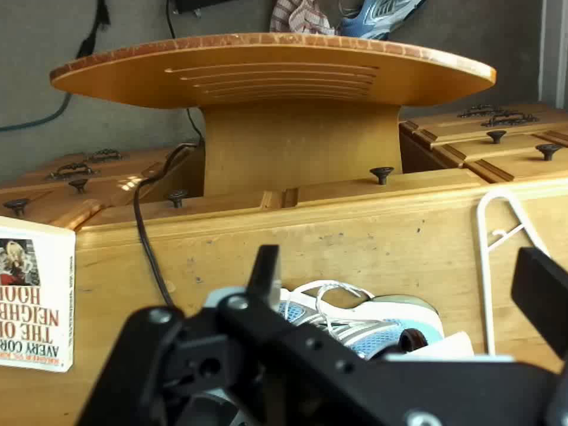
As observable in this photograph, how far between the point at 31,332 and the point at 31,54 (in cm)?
93.4

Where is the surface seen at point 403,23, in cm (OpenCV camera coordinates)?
(31.3, -49.5, 111.7)

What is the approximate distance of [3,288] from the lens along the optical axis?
49.7 cm

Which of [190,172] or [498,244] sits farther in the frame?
[190,172]

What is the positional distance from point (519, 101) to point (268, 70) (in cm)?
96.2

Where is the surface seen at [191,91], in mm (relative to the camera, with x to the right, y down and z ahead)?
(-115, -152, 552)

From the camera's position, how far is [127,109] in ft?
3.956

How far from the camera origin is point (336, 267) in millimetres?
495

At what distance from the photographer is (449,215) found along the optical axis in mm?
470

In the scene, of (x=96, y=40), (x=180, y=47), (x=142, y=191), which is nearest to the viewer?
(x=180, y=47)

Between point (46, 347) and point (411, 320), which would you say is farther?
point (46, 347)

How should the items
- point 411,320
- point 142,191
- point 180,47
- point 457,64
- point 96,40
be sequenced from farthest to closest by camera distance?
1. point 96,40
2. point 142,191
3. point 411,320
4. point 457,64
5. point 180,47

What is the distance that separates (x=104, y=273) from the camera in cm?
50.9

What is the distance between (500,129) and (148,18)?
0.887 metres

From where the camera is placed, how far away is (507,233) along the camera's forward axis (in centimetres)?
47.0

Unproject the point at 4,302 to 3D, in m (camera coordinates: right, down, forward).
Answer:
(-0.308, 0.099, 0.503)

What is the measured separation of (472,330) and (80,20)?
1.159 metres

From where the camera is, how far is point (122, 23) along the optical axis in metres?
1.138

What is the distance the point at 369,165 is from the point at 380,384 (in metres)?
0.759

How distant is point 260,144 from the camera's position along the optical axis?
0.819 m

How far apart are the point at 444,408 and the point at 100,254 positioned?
0.486 m

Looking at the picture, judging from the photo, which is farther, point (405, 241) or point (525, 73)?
point (525, 73)

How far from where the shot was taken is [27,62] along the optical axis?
3.890ft
